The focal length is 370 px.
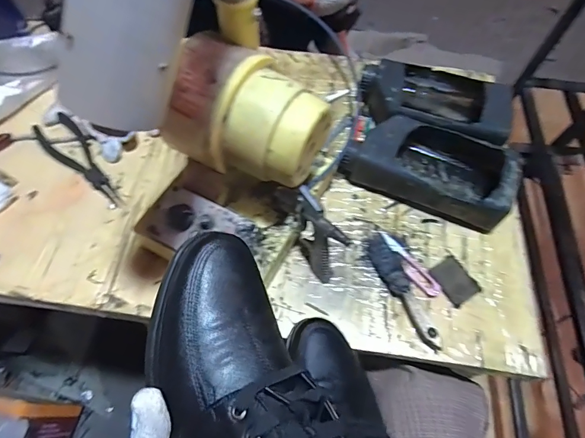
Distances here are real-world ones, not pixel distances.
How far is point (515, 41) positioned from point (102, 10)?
1.849m

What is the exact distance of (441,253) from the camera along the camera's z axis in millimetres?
494

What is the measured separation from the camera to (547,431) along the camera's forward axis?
2.686ft

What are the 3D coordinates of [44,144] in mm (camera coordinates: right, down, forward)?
(-369, -111, 556)

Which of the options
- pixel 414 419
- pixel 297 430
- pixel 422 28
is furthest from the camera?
pixel 422 28

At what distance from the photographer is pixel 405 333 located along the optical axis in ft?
1.455

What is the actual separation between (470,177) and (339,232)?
27.3cm

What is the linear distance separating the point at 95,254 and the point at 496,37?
5.828 feet

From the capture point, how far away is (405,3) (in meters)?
1.542

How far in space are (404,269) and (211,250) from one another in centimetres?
28.0

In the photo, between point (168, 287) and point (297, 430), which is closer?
point (297, 430)

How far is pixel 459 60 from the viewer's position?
142.0 centimetres

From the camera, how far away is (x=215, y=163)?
14.34 inches

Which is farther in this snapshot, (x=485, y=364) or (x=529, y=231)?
(x=529, y=231)

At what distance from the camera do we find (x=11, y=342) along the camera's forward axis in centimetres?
88.5

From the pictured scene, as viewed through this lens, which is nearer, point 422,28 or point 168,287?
point 168,287

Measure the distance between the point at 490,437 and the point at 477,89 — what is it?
743mm

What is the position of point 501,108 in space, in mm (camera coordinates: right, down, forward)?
(306, -163, 549)

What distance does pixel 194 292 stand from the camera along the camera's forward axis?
27.2 centimetres

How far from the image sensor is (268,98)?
0.337 meters

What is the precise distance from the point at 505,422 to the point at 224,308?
0.859 m

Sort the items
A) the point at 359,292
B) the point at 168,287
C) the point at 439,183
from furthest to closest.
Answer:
the point at 439,183, the point at 359,292, the point at 168,287

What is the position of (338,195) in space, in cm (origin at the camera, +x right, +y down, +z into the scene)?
(6.6, -3.4, 53.6)
